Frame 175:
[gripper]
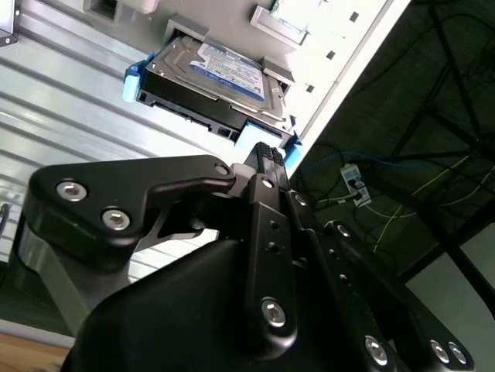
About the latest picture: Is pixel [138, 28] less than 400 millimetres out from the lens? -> yes
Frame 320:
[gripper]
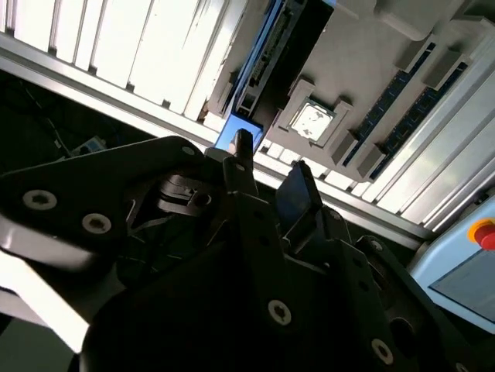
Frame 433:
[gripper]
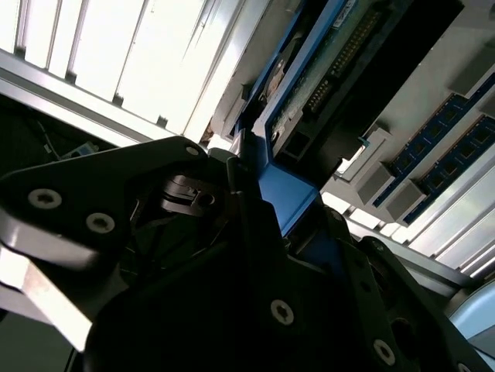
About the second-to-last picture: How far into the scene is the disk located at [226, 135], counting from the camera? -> Maybe 175 millimetres.
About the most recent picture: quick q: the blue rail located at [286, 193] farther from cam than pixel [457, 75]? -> no
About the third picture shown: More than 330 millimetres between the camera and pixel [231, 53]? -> no
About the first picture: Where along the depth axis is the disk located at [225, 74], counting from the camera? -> It's roughly 233 millimetres from the lens.
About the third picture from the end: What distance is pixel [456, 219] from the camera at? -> 1500 millimetres from the camera.
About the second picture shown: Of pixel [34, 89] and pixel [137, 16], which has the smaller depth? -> Pretty sure it's pixel [137, 16].
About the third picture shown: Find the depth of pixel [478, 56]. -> Its depth is about 222 millimetres.
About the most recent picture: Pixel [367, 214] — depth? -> Estimated at 309 millimetres.
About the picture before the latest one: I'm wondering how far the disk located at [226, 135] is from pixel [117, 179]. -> Roughly 99 millimetres.
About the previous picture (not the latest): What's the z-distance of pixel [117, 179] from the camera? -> 83 millimetres, roughly.
